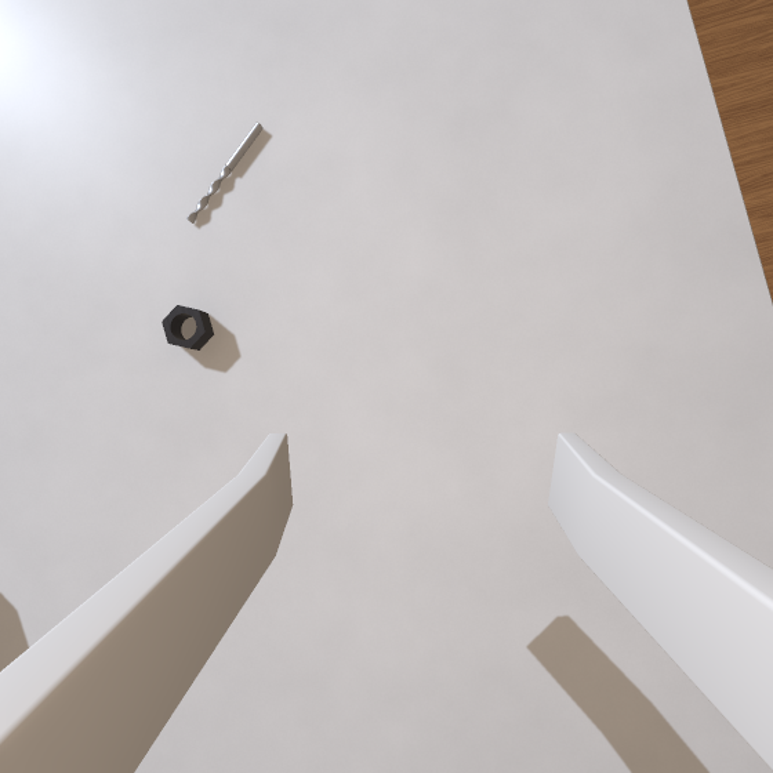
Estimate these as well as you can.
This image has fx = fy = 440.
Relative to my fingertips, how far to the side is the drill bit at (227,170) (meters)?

With respect to the gripper tips, the lateral displacement of the drill bit at (227,170) is 0.075 metres to the left.

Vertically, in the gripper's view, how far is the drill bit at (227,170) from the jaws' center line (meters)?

On the wrist cam picture, the drill bit at (227,170) is away from where the fingers aim, vertically, by 0.085 metres up.

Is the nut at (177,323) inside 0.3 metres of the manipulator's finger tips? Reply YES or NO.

YES

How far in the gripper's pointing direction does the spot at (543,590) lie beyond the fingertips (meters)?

In the gripper's forward direction, the gap from the tips to the spot at (543,590) measures 0.033 metres.

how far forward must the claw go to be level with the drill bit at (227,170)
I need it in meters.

The remaining forward travel before the fingers are even with the drill bit at (227,170) is 0.097 metres.

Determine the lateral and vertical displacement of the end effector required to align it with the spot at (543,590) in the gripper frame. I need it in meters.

To point right at the spot at (543,590), I need to shift 0.053 metres to the right and 0.074 metres down.

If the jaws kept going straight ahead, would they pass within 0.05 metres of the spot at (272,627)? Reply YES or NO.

NO

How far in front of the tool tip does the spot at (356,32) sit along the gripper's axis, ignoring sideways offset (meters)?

The gripper's remaining advance to be level with the spot at (356,32) is 0.116 metres.

